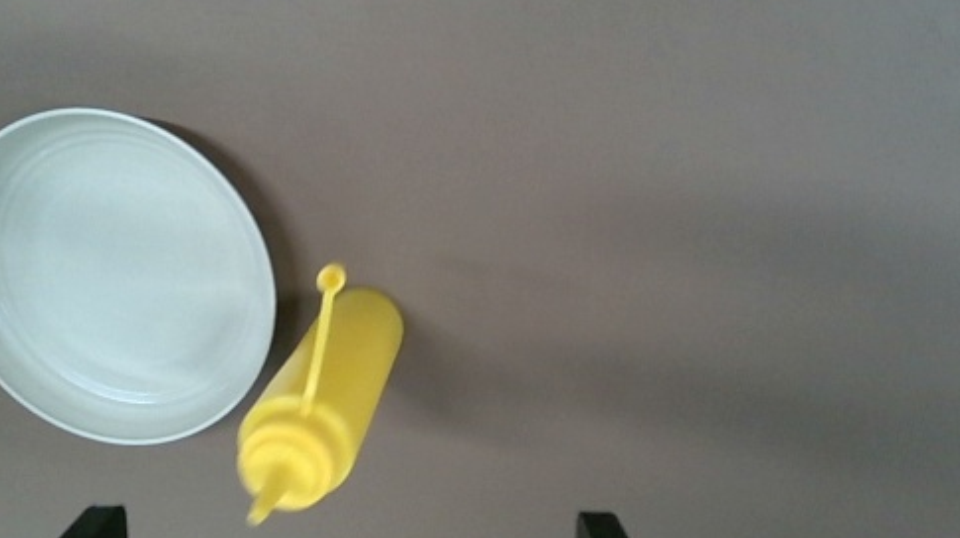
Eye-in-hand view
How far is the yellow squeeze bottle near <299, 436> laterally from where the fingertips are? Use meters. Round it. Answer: 0.03 meters left
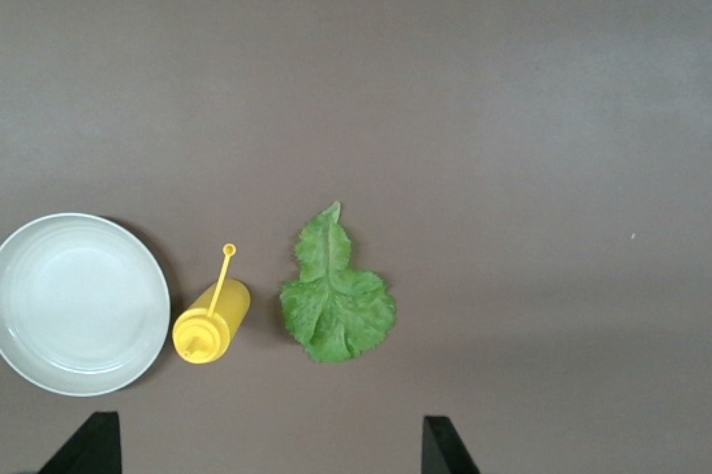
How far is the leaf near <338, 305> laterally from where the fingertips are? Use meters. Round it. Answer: 0.04 meters right
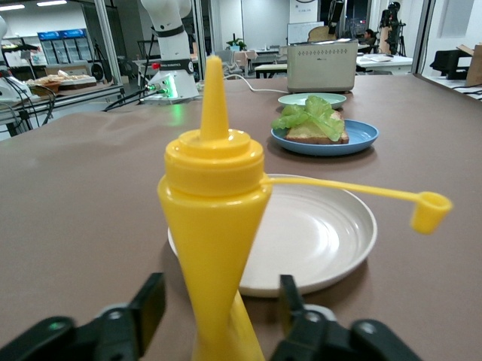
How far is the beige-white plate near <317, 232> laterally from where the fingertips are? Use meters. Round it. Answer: 0.09 meters right
